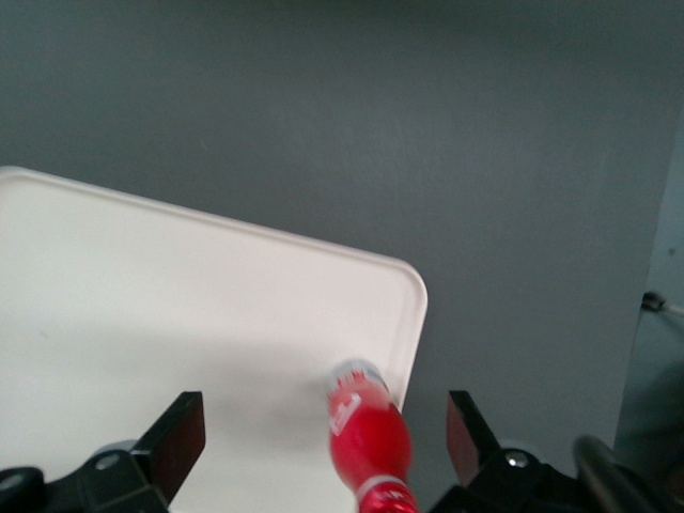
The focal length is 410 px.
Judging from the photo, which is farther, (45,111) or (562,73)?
(562,73)

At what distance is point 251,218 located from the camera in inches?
13.40

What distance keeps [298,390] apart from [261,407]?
0.114 feet

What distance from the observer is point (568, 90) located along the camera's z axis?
35.8 centimetres

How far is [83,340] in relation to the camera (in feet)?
1.090

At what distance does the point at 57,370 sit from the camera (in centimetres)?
33.1

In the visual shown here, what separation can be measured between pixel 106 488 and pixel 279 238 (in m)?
0.263

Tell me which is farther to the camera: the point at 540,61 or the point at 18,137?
the point at 540,61

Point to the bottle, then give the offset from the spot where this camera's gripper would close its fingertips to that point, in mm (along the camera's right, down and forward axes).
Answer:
(369,433), offset (22, 44, 72)

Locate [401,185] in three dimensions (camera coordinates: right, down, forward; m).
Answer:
(0.046, -0.061, 0.350)

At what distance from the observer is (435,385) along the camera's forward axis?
0.361 metres

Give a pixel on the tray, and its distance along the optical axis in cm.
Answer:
[161, 290], 33.7 cm

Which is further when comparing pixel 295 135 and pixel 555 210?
pixel 555 210

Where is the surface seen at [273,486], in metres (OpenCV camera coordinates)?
(-0.064, 0.198, 0.353)

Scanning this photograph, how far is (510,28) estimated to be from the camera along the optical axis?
0.351 meters

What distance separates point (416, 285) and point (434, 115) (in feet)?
0.478

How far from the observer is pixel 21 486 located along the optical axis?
0.091 metres

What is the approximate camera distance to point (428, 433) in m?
0.362

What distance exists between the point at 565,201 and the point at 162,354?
0.370m
